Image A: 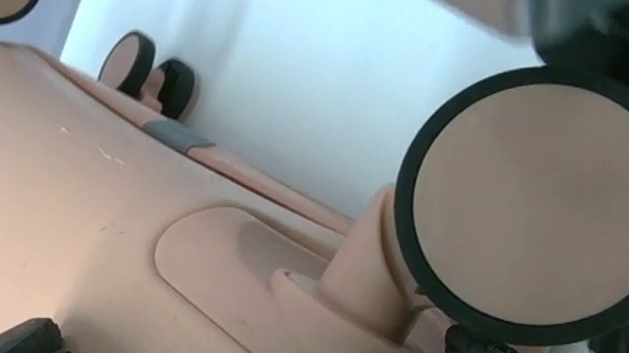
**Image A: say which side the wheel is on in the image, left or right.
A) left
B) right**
B

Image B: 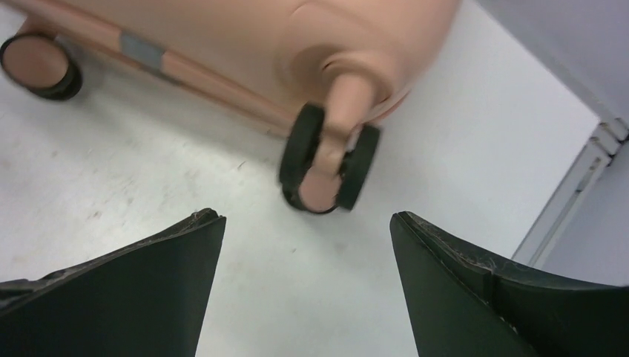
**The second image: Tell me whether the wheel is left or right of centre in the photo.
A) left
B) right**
A

